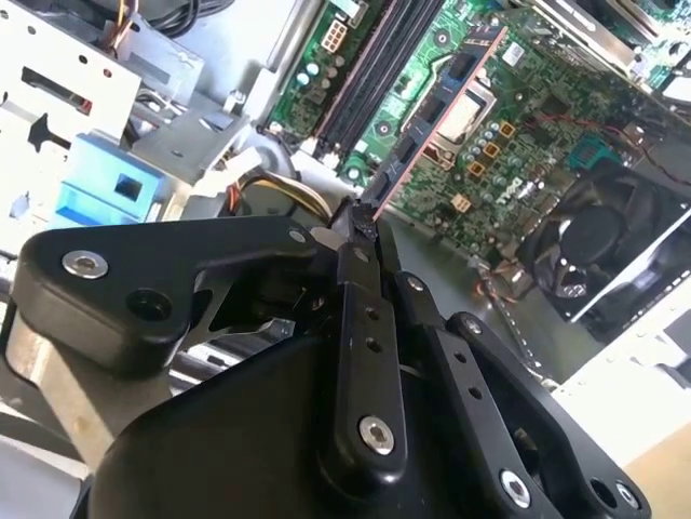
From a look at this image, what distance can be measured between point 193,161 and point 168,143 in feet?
0.058

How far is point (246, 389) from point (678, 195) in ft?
0.864

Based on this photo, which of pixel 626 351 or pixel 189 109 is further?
pixel 189 109

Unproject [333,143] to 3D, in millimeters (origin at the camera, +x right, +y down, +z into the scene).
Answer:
(-9, -90, 335)

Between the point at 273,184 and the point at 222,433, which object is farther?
the point at 273,184

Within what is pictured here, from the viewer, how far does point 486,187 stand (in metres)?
0.363

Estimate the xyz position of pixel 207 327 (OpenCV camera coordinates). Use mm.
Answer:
(-31, 16, 97)

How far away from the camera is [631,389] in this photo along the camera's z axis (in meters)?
0.497

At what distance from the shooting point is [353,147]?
337mm

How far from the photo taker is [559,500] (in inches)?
3.15

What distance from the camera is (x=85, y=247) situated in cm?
7.5

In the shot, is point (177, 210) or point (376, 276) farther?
point (177, 210)

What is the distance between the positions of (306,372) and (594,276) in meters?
0.239

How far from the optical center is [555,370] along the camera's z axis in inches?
10.76

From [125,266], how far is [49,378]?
0.070ft

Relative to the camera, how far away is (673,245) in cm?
23.6

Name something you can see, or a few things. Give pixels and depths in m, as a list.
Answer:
- ram (432, 112): 0.162 m

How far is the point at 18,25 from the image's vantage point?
0.171 meters
